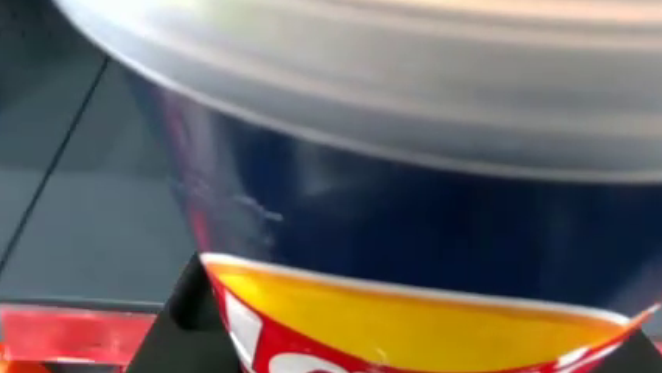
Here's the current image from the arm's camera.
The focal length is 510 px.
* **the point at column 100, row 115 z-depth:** 46.1 centimetres.
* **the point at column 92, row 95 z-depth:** 47.5 centimetres.
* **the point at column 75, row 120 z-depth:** 45.6 centimetres.
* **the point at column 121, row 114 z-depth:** 46.5 centimetres.
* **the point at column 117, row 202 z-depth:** 40.5 centimetres.
